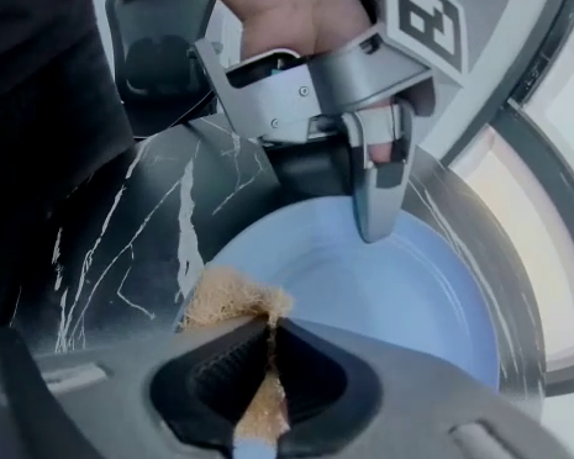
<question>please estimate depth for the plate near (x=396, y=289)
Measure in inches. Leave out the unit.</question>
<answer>5.7</answer>
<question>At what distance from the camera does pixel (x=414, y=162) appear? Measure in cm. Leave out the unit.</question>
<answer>28.9</answer>
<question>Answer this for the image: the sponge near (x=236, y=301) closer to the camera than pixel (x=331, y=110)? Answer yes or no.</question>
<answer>no</answer>
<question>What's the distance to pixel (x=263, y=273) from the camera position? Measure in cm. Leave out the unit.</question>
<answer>12.3</answer>
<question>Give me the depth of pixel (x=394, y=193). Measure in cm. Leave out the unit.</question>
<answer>11.4</answer>
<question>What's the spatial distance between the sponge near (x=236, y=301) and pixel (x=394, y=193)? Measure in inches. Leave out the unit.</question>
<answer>4.9</answer>
